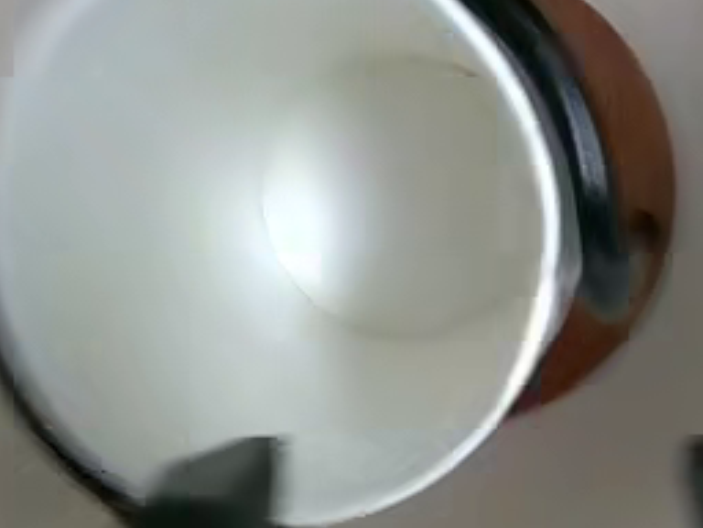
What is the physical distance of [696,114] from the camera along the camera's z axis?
0.246 metres

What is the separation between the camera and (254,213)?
0.201 metres

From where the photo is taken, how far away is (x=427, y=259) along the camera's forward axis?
0.213 metres

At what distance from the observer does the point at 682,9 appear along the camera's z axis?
0.244m

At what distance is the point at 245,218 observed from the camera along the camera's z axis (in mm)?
196

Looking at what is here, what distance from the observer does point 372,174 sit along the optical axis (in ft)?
0.699

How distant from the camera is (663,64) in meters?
0.246

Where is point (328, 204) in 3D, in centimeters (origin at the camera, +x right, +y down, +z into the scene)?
(-0.4, -1.1, 21.5)

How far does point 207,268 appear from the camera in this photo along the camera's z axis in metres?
0.180

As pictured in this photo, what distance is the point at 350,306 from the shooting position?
0.713 feet
